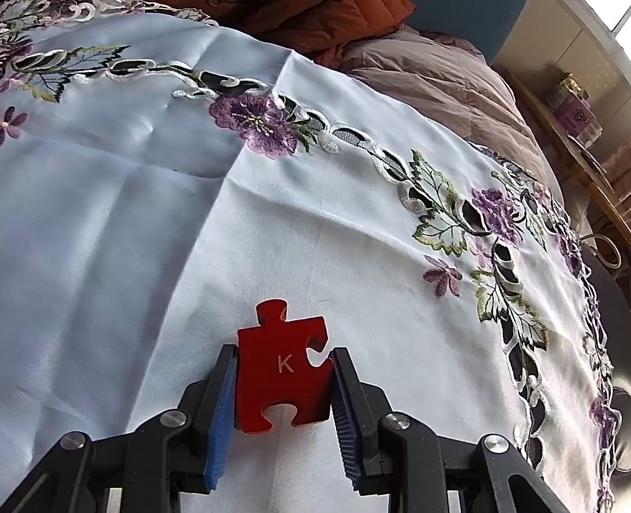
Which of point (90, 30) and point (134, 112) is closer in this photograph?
point (134, 112)

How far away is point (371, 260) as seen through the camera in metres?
0.171

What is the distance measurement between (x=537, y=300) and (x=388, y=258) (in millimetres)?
154

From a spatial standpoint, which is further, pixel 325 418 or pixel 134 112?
pixel 134 112

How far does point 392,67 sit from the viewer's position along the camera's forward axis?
0.423 metres

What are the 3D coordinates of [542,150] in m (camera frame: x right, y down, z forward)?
(0.575, -0.266, 0.672)

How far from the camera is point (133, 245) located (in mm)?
122

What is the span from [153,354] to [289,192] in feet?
0.342

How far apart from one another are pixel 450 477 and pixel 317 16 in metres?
0.535

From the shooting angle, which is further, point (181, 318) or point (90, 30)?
point (90, 30)

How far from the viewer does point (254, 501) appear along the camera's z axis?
0.093m

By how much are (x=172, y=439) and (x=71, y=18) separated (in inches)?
13.87

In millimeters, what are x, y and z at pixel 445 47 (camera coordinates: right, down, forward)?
(257, -396, 517)

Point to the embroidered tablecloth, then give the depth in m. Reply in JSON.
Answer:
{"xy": [77, 213], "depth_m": 0.116}

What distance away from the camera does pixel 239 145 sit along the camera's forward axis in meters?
0.174

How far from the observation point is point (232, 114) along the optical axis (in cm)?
18.7

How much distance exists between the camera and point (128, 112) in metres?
0.155

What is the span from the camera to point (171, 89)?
0.585 ft
